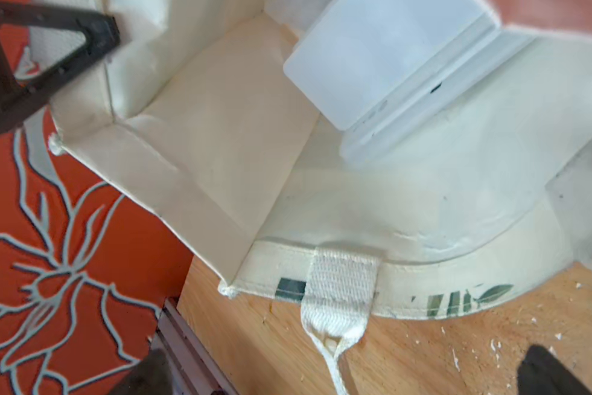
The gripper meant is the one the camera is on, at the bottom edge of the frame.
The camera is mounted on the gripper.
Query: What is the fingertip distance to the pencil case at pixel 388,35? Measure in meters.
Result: 0.189 m
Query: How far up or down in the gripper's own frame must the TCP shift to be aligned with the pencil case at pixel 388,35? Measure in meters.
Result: up: 0.030 m
